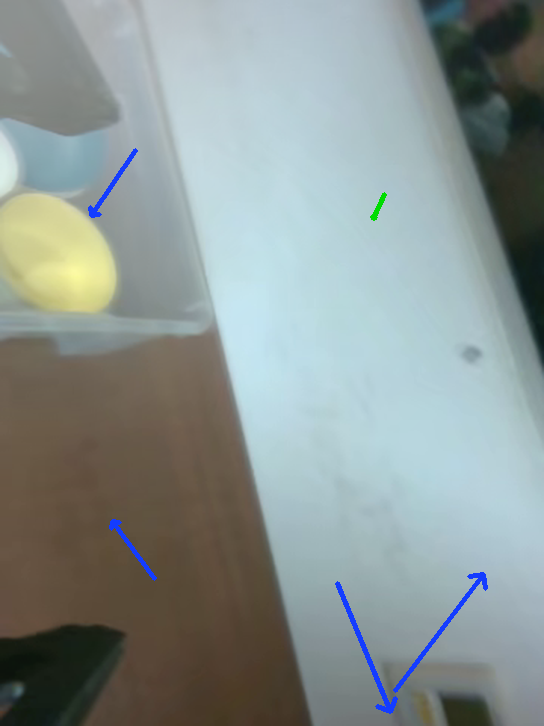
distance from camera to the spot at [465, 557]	55.1 centimetres
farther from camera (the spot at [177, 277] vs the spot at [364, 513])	The spot at [364, 513]
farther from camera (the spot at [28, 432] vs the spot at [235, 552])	The spot at [235, 552]
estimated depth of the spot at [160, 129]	51.7 centimetres
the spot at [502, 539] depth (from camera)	53.2 centimetres
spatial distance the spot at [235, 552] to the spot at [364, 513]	17.1 centimetres
